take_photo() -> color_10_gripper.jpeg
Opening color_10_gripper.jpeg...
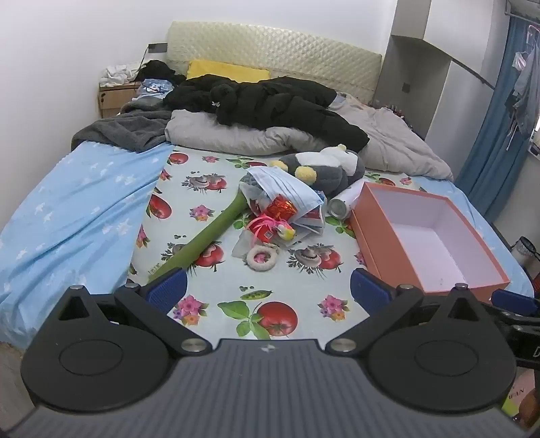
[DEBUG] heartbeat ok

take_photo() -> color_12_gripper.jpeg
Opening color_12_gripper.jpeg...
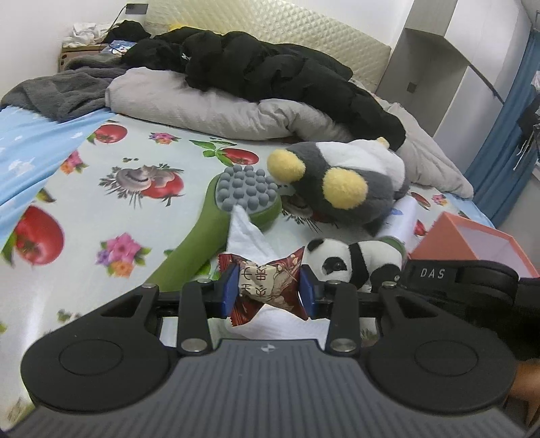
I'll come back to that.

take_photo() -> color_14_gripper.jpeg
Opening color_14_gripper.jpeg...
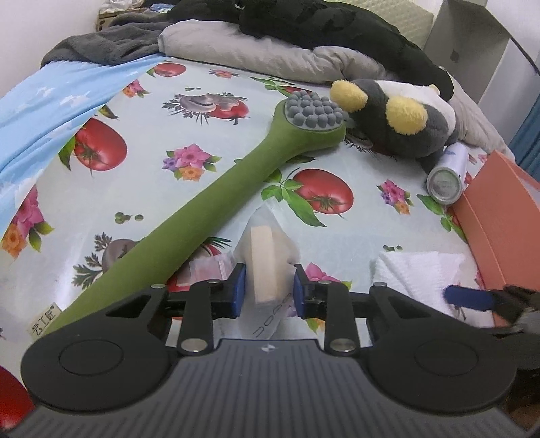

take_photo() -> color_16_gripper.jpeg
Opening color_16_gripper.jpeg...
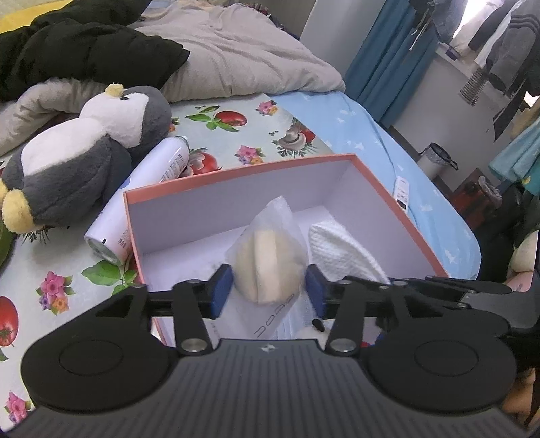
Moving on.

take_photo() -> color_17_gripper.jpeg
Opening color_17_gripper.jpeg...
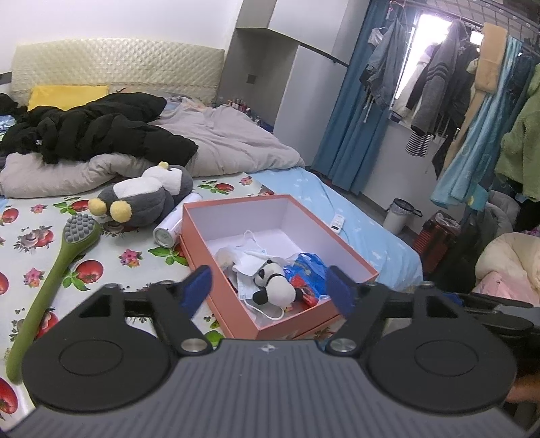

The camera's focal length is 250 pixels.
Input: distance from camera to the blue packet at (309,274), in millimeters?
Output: About 547 mm.
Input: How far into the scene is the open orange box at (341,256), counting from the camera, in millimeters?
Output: About 570 mm.
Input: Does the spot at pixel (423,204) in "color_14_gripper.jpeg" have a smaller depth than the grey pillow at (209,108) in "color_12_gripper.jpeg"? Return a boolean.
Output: True
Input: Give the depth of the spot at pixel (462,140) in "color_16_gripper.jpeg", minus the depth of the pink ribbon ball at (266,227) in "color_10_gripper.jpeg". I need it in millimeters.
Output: 1021 mm.
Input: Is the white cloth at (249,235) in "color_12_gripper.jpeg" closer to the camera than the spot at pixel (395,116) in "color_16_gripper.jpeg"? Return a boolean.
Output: True
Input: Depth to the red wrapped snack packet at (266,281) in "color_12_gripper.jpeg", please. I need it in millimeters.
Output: About 143 mm.
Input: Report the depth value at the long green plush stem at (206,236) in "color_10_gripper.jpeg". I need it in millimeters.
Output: About 489 mm.
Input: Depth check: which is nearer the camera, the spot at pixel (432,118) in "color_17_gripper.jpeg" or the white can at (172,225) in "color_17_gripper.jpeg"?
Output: The white can at (172,225) in "color_17_gripper.jpeg".
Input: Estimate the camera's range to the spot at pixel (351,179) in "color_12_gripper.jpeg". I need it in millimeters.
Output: About 289 mm.
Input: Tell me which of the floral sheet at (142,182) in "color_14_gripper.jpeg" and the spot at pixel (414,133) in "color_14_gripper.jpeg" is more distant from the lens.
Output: The spot at pixel (414,133) in "color_14_gripper.jpeg".
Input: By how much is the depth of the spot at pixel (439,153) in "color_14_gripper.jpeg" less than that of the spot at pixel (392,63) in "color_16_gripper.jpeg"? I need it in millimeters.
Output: 1309 mm.
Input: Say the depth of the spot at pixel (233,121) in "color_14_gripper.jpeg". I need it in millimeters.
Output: About 315 mm.
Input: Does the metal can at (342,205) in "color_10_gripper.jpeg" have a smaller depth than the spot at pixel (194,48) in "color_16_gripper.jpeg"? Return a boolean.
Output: False
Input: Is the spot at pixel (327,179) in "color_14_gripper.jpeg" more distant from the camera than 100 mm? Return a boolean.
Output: True
